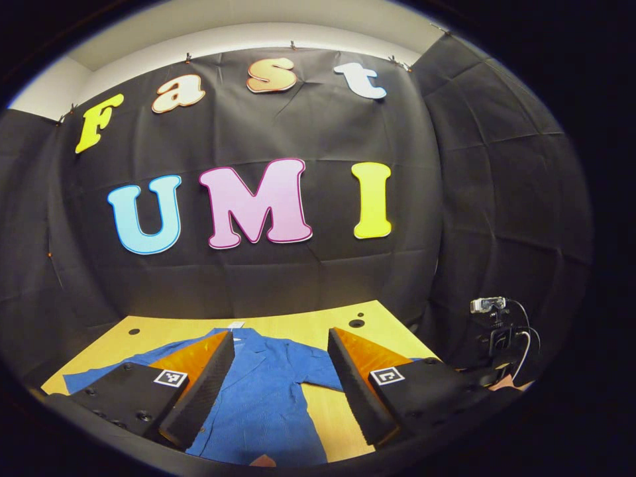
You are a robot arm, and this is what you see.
**Question:** Quick sanity check: the wooden table at (311, 324) more than 130 cm out from the camera?
A. No
B. Yes
**Answer:** A. No

**Question:** Depth order question: does the spot at pixel (444, 314) come after the garment at (262, 397) going away from the camera?
A. No
B. Yes
**Answer:** B. Yes

**Question:** From this vantage point, how far off is the spot at pixel (268, 248)?
A. 69.3 cm
B. 116.6 cm
**Answer:** A. 69.3 cm

**Question:** Estimate the camera's range to the spot at pixel (183, 212).
A. 128.4 cm
B. 61.8 cm
**Answer:** B. 61.8 cm

**Question:** camera to the spot at pixel (217, 122) distance pls
A. 28.8 cm
B. 58.2 cm
C. 41.0 cm
D. 20.3 cm
**Answer:** B. 58.2 cm

